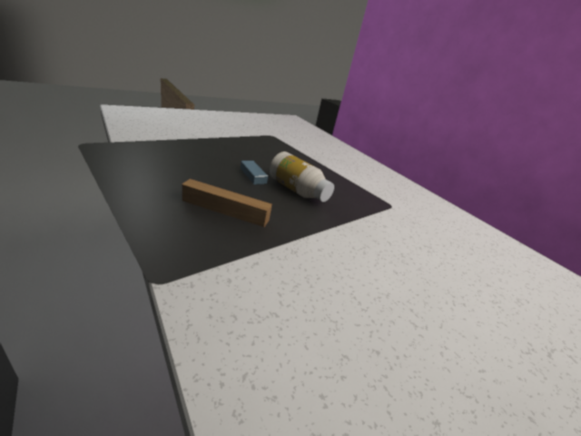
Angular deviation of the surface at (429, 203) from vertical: 90°
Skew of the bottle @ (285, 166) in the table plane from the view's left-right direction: 44°
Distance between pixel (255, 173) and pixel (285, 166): 50 mm
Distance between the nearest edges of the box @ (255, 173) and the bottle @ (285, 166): 7 mm
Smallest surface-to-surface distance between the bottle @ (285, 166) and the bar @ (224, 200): 77 mm
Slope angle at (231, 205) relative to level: 89°
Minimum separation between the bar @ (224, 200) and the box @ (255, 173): 84 mm
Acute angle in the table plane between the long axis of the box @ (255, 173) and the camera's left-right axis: 62°
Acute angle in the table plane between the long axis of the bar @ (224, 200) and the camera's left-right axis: 16°
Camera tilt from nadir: 59°
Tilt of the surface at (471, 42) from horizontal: 90°
